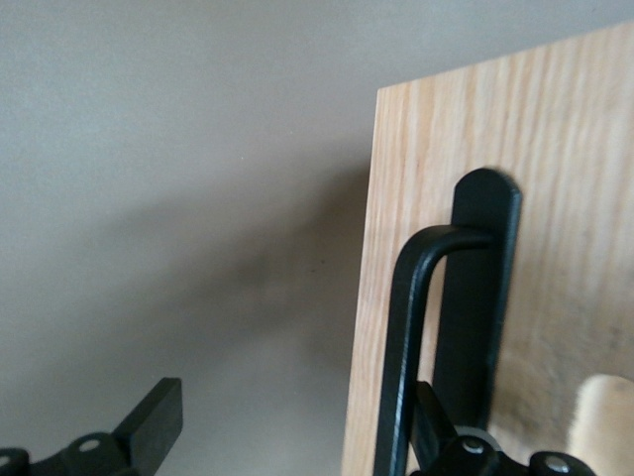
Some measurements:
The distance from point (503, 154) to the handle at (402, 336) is 0.076 metres.
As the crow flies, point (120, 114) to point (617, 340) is 0.326 metres.
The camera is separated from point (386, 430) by 0.139 metres.
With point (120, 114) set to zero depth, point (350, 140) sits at 0.085 metres.
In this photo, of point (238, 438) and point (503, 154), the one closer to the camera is point (503, 154).
